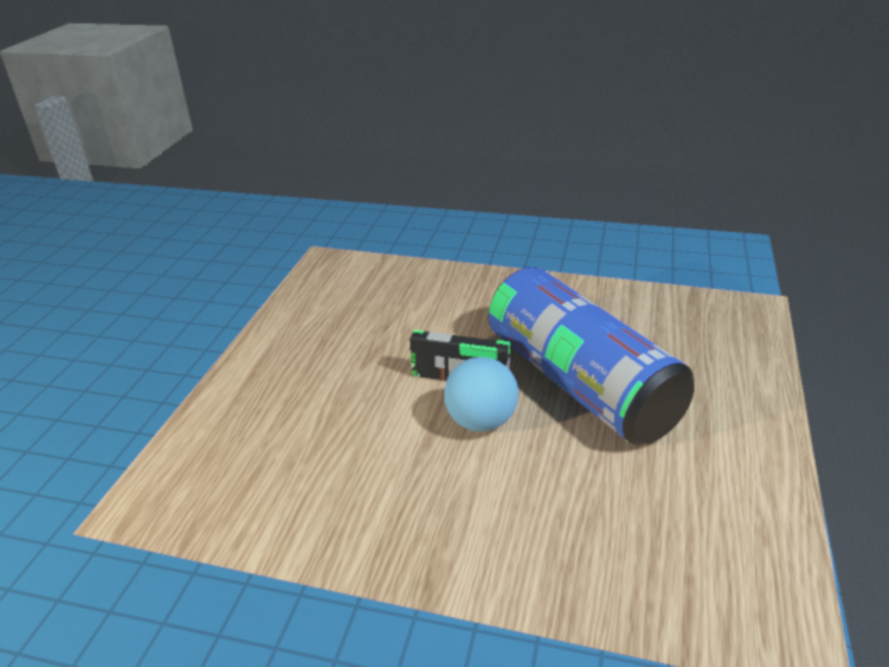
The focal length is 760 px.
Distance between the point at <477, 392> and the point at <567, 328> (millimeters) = 69
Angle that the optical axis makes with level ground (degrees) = 36
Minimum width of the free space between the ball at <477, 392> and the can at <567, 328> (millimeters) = 24
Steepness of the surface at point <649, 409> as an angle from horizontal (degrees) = 89
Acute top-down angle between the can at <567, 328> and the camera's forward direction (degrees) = 31
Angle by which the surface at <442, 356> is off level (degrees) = 90
